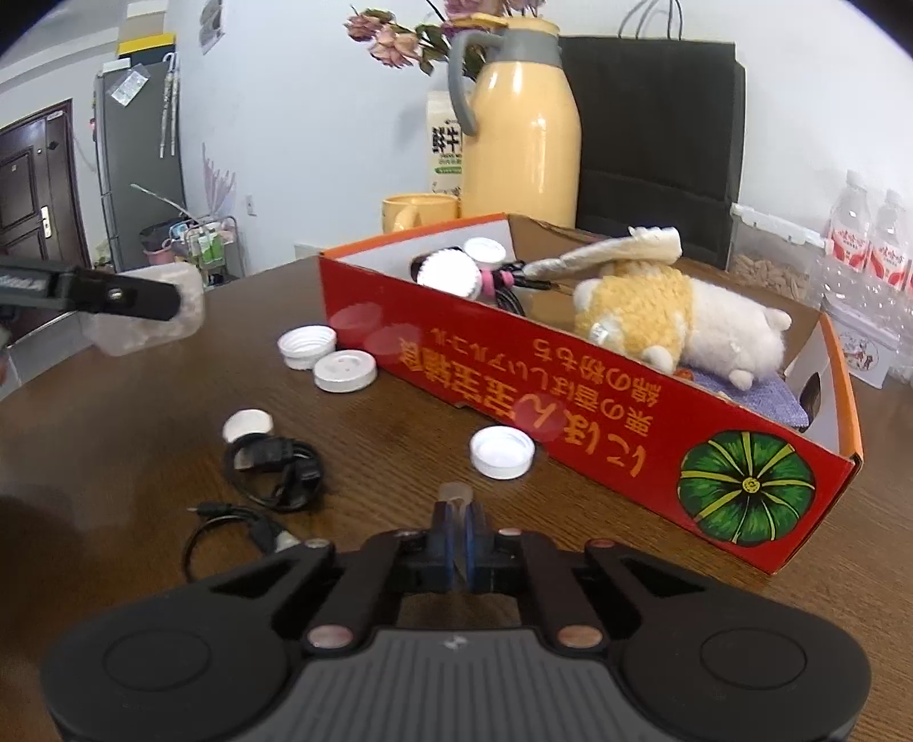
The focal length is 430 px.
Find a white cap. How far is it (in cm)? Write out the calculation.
Position in the image: (502, 453)
Opposite edges: (469, 453), (534, 453)
Size in the image = 534 - 469 = 65 px
Actual size ≈ 3.1 cm
Distance from the camera = focal length · actual size / size in the image = 430 · 3.1 / 65 = 20.5 cm
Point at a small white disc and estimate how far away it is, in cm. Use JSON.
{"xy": [249, 423], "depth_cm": 21.2}
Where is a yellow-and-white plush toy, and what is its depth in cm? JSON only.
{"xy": [674, 325], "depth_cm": 17.4}
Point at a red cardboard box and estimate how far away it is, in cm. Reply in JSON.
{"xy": [572, 394], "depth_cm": 18.1}
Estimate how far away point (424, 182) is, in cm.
80.0
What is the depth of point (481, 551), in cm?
9.9
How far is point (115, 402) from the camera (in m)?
0.254
